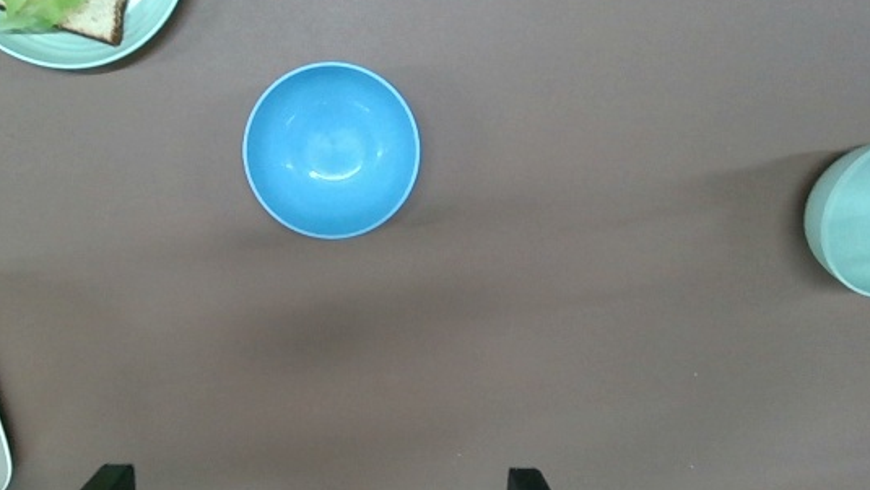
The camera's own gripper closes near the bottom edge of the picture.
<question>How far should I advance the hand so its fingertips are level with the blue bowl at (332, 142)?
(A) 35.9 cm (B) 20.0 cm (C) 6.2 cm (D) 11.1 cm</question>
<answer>(A) 35.9 cm</answer>
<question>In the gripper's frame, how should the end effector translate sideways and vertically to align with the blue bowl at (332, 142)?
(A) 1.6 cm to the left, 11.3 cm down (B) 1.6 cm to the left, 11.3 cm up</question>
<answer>(B) 1.6 cm to the left, 11.3 cm up</answer>
